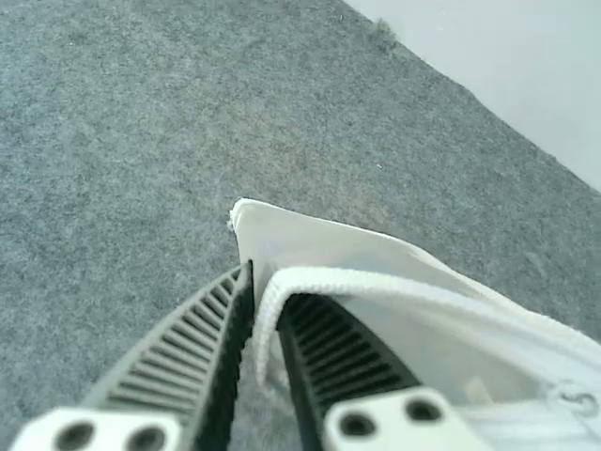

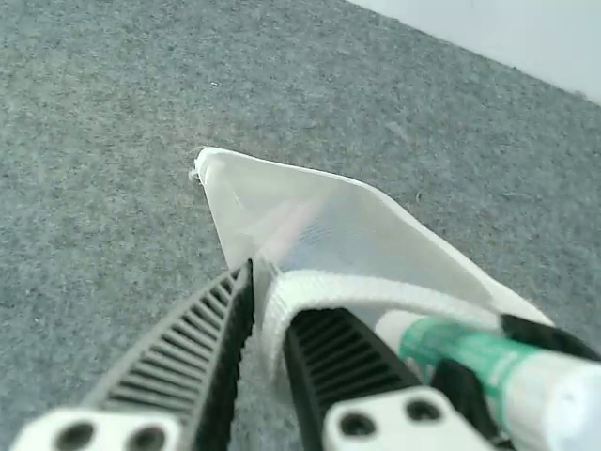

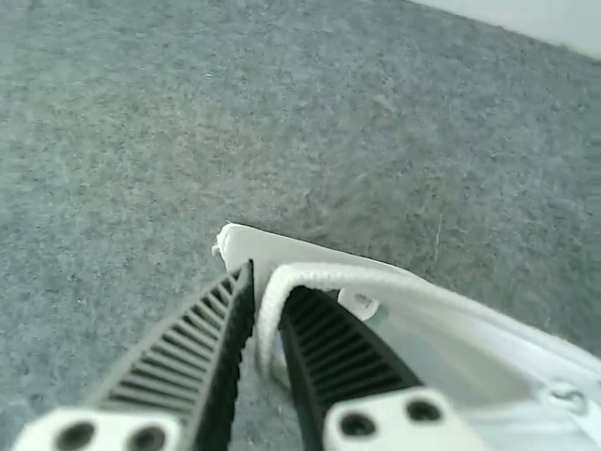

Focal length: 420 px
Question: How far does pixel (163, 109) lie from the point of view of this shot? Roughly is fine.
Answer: 35 centimeters.

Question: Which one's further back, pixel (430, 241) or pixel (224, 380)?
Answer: Pixel (430, 241).

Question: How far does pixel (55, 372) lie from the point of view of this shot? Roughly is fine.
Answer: 27 centimeters.

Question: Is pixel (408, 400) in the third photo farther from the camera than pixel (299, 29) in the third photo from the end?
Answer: No.

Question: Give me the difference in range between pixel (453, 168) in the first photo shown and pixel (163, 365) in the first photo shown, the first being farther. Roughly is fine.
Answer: 28 centimeters.

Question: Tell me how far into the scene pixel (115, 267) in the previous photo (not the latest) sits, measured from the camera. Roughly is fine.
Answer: 30 centimeters.

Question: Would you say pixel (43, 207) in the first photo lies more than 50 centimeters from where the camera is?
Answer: No.

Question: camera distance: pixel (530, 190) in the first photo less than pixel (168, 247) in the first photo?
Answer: No.

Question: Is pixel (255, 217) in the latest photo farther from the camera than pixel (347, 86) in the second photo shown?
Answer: No.

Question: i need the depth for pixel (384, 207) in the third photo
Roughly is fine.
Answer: 34 centimeters.

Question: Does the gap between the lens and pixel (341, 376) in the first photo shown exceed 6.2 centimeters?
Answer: Yes.

